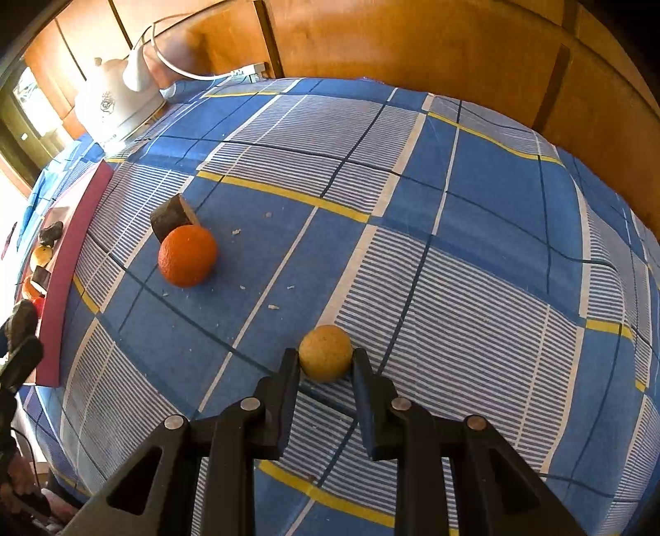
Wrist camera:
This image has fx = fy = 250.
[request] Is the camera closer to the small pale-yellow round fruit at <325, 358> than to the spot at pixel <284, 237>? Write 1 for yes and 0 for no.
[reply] 1
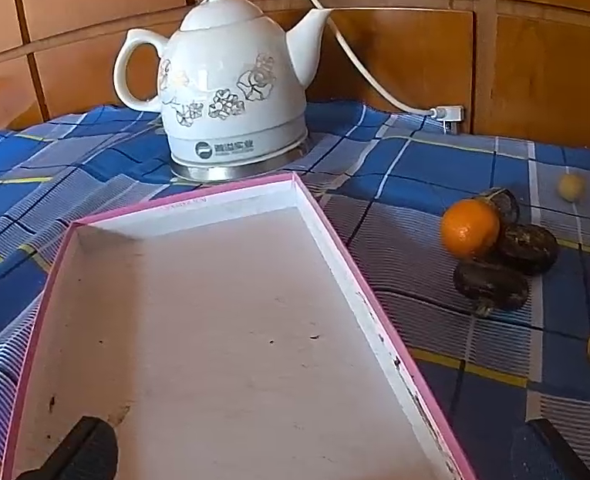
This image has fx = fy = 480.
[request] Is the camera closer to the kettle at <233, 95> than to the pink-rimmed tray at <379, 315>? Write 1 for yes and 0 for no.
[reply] 0
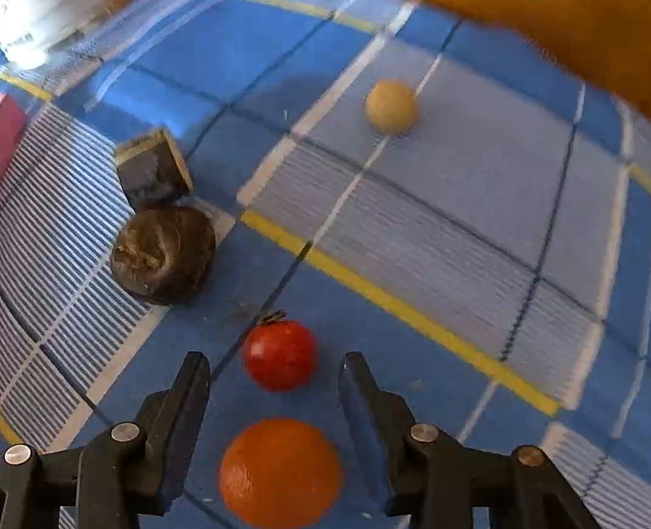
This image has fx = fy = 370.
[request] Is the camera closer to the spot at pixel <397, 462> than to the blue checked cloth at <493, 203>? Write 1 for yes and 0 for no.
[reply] 1
